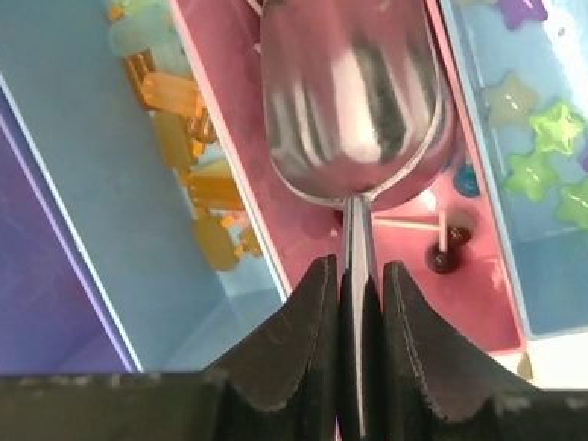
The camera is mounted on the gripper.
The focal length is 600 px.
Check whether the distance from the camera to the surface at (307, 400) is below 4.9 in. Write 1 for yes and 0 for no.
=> 1
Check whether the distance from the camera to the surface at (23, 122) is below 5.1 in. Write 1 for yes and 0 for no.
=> 0
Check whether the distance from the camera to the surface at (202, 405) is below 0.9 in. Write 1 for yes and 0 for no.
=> 0
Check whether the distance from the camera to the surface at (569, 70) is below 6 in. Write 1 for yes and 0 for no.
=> 0
